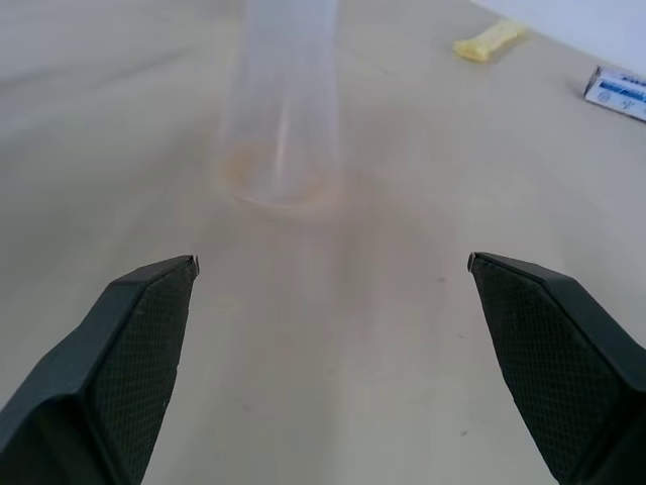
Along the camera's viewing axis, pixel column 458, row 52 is 21 inches out.
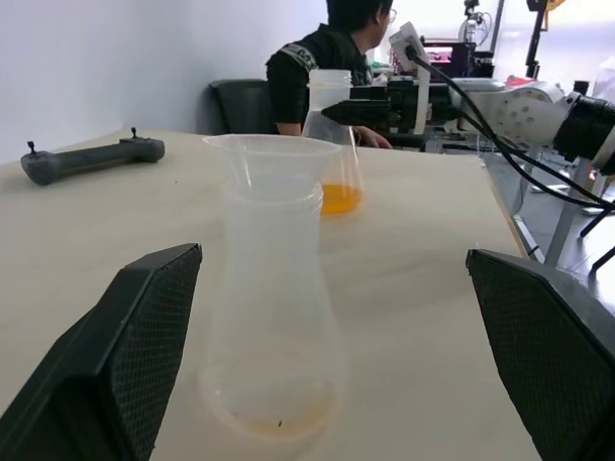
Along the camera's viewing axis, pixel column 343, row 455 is 8 inches out.
